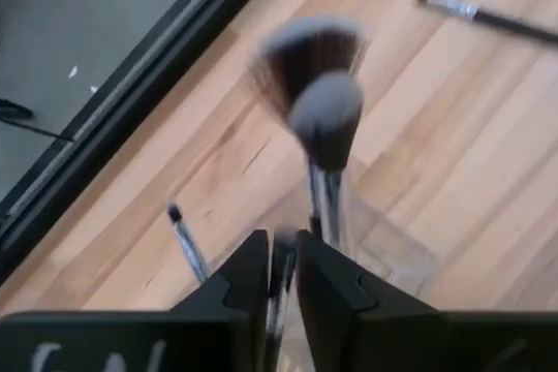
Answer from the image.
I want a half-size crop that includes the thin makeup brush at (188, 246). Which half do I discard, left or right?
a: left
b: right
b
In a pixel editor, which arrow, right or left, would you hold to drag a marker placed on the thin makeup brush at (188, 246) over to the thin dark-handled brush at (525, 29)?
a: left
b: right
b
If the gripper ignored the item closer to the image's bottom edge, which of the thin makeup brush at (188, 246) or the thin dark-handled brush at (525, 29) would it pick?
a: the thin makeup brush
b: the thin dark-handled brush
b
